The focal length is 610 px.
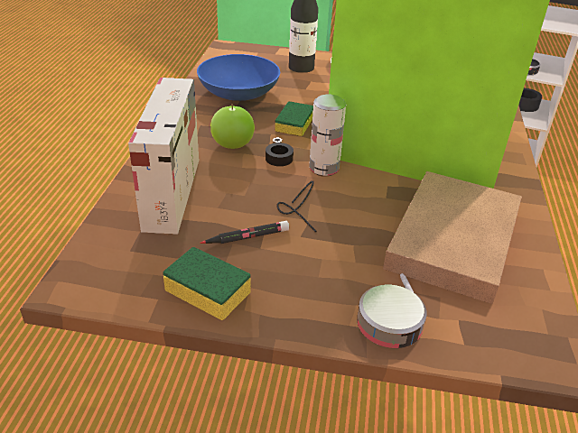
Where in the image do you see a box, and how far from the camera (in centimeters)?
(165,155), 82.8 centimeters

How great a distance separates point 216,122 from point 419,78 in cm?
35.8

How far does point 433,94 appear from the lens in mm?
959

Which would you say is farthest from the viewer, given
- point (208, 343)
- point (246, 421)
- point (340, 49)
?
point (246, 421)

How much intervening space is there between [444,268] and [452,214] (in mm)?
128

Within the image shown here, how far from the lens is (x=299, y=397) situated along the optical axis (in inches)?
58.40

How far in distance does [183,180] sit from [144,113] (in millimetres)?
119

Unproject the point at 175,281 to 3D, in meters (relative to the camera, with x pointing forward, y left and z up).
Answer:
(0.793, 0.148, -0.086)

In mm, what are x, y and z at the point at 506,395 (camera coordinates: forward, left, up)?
(726, -260, -214)

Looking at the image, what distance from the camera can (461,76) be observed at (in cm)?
92.5

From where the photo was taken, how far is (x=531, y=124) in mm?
2244

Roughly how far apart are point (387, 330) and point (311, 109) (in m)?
0.581

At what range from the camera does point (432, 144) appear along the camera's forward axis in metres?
1.009

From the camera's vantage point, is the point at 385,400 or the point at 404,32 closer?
the point at 404,32

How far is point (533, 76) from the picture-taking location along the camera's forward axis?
2154 millimetres

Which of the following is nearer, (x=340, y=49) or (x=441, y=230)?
(x=441, y=230)

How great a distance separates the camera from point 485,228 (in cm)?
89.7

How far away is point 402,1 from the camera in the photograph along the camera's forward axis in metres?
0.897
